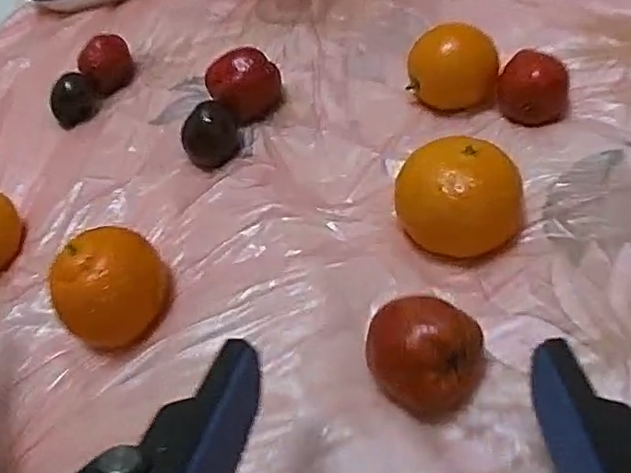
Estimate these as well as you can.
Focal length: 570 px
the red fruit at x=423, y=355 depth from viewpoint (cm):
14.5
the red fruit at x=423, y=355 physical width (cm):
3.5
